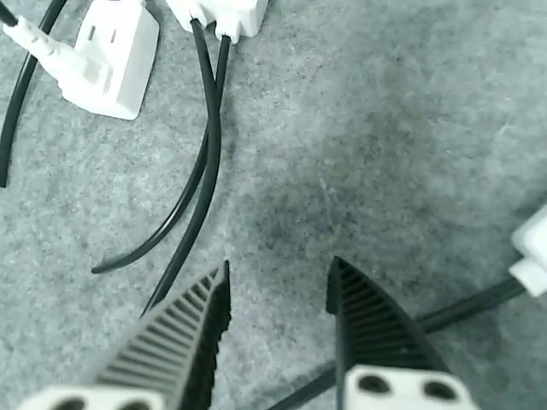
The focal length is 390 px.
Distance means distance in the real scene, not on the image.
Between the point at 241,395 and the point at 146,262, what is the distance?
6.9cm

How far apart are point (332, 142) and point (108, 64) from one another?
100 millimetres

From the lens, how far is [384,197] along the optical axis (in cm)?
15.0

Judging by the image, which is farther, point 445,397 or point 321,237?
point 321,237

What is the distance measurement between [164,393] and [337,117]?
12.1 cm

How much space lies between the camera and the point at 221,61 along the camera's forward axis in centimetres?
15.9

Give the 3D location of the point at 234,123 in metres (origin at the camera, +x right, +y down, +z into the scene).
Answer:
(-0.016, -0.036, 0.169)

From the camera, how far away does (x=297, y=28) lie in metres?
0.167

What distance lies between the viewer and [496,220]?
13.9cm

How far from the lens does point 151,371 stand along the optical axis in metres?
0.080

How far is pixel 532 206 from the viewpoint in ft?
0.449

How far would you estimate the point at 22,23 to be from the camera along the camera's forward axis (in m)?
0.131

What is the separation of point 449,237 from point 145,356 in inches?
4.39

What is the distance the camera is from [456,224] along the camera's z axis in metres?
0.142

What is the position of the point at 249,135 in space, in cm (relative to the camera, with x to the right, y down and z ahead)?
(-0.9, -3.1, 16.7)

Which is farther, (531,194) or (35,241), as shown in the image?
(35,241)

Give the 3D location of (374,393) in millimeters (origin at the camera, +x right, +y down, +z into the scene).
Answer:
(20, 36, 74)

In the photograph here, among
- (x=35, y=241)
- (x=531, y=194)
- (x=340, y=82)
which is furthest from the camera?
(x=35, y=241)

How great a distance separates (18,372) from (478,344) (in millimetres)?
199

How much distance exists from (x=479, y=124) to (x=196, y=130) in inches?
4.54

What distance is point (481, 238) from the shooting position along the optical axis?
0.458 ft

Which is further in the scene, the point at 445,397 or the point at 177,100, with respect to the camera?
the point at 177,100

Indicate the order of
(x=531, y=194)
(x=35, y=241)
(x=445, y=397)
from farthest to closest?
(x=35, y=241) → (x=531, y=194) → (x=445, y=397)
